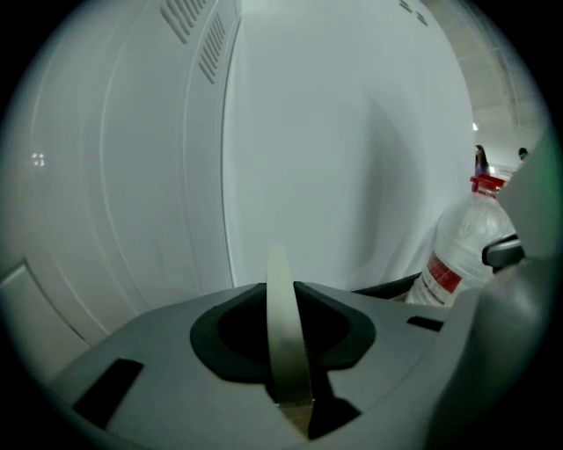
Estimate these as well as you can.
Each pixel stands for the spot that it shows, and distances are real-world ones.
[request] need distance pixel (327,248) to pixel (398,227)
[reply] 213 millimeters
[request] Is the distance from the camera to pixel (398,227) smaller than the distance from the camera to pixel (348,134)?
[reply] No
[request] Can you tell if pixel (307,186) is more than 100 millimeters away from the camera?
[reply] Yes
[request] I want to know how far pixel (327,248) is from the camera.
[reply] 277 millimeters
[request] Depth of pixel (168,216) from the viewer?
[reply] 207 millimeters
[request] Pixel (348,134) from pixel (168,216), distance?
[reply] 368 millimeters
